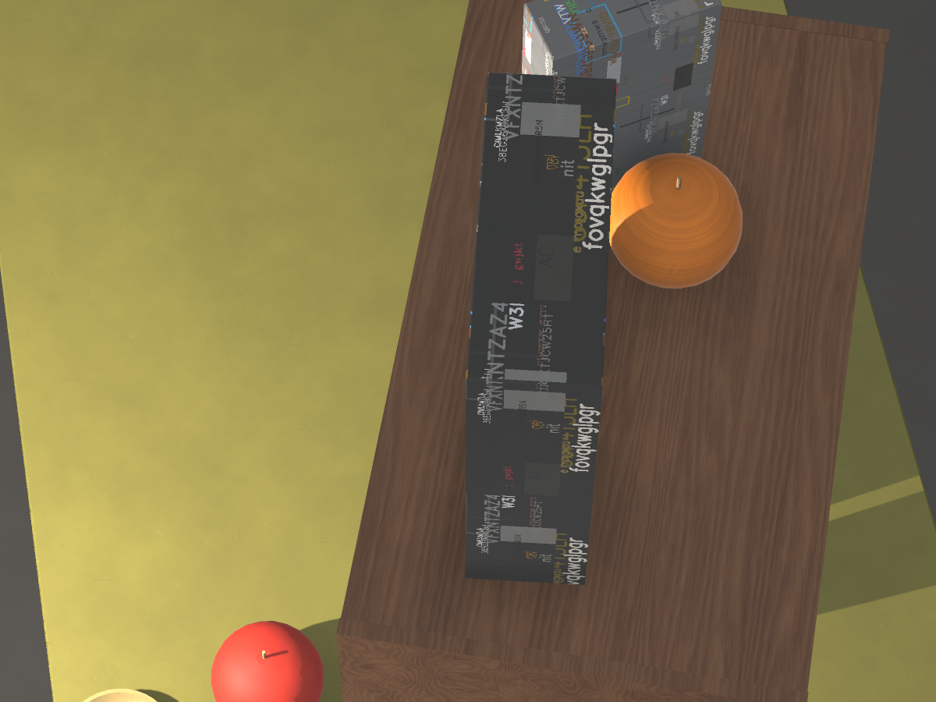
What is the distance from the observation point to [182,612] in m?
2.214

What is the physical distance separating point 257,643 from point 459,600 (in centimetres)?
63.2

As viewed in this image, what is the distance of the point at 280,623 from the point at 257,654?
0.130ft

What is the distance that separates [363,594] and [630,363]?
19.9 cm

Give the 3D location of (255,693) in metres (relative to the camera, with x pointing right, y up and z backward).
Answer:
(-0.155, -0.249, -2.107)

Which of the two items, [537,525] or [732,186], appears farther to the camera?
[732,186]

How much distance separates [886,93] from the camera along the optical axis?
10.910 ft

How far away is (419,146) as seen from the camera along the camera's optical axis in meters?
2.416

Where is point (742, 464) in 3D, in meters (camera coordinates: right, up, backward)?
(0.147, -0.061, -1.550)

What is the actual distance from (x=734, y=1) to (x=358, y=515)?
0.580 metres

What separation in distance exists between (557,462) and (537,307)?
0.296 feet

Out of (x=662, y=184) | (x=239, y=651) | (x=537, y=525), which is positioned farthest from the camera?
(x=239, y=651)

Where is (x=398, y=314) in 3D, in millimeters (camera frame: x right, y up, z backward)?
(-56, 29, -2339)

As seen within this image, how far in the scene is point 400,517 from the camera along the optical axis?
5.034 ft

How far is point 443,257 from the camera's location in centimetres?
161.1

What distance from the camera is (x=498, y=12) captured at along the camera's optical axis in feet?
5.547

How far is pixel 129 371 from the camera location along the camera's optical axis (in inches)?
91.09

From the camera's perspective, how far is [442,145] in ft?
5.401

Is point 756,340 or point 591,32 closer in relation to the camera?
point 591,32

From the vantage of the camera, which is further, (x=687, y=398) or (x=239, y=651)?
(x=239, y=651)

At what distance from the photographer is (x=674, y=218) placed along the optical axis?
5.074 feet

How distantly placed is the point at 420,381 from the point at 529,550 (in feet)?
0.454

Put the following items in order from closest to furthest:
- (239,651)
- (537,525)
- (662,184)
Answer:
1. (537,525)
2. (662,184)
3. (239,651)
